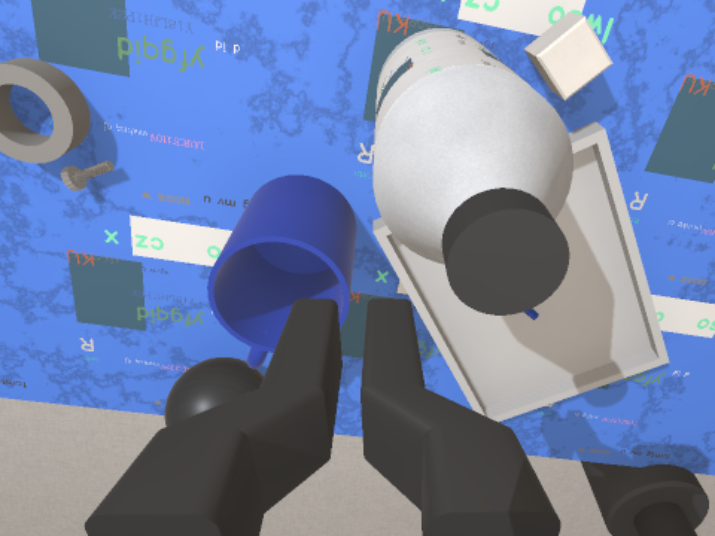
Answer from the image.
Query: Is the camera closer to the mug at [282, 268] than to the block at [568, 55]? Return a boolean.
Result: False
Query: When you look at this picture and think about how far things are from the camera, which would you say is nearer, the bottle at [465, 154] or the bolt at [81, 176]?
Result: The bottle sits closer.
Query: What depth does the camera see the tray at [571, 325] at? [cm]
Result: It's about 36.1 cm away.
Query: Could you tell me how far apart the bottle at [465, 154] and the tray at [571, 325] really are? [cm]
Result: roughly 25.9 cm
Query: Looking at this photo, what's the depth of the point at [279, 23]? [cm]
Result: I'd estimate 27.7 cm.
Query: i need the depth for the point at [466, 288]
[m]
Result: The depth is 0.129 m.
